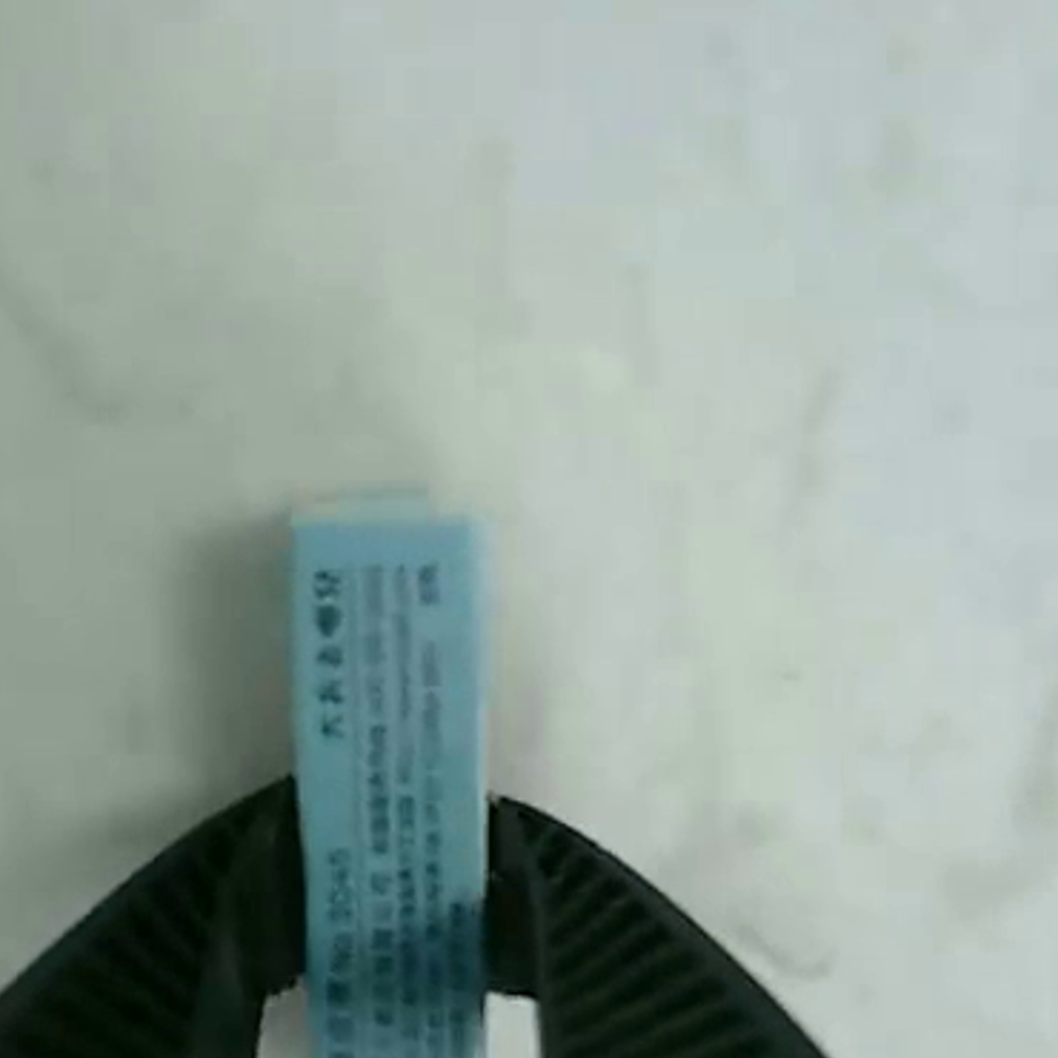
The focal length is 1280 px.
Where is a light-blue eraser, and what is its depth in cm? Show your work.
Position in the image: (393, 807)
Edge pixels: (302, 845), (485, 842)
Apparent size = √((485 - 302)² + (845 - 842)²) = 183 px
Real size ≈ 1.7 cm
Depth = focal length · real size / apparent size = 1280 · 1.7 / 183 = 11.9 cm
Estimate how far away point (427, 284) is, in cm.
13.1
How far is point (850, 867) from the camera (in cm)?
14.1
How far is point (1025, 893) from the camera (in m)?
0.142
